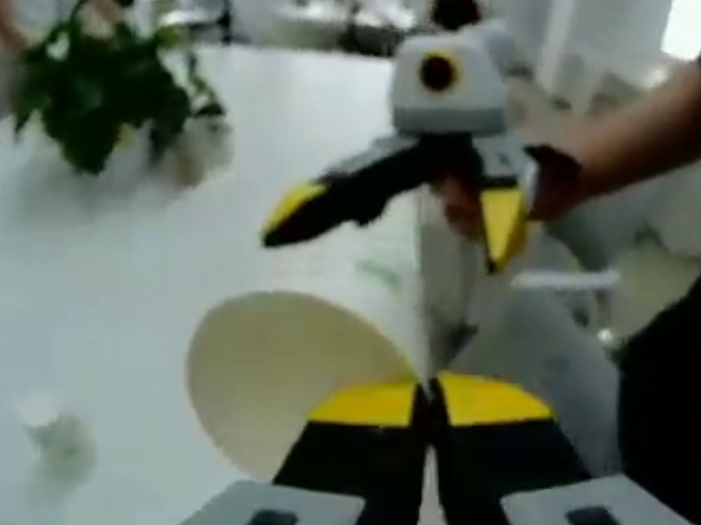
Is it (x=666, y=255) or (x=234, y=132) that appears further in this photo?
(x=666, y=255)

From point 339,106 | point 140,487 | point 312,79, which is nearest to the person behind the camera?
point 140,487

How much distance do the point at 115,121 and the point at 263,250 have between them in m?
0.339

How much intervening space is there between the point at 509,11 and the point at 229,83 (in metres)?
4.316

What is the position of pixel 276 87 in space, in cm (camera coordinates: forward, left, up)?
(134.0, 24.6, 54.1)

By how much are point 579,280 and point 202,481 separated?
92.6cm

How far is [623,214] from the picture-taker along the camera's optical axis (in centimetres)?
115.7

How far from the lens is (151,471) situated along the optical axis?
14.83 inches

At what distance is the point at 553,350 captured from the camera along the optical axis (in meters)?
0.379

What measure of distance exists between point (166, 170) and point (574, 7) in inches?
183.36

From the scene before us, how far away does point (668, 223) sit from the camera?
2038 mm

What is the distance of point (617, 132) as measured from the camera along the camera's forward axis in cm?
33.4

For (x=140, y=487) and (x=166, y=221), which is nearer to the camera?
(x=140, y=487)

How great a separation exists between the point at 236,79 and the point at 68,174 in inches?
30.06

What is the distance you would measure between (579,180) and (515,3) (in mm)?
5111

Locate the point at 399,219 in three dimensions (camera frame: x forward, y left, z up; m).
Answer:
(0.774, -0.084, 0.075)

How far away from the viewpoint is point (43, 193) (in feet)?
2.383

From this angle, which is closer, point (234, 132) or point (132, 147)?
point (132, 147)

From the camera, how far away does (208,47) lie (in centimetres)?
176.5

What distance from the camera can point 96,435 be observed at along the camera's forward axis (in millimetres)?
394

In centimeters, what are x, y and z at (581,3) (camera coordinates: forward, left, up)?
(370.0, -239.0, 267.7)

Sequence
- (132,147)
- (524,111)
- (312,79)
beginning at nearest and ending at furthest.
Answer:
1. (132,147)
2. (312,79)
3. (524,111)

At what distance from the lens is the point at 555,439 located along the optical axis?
8.1cm
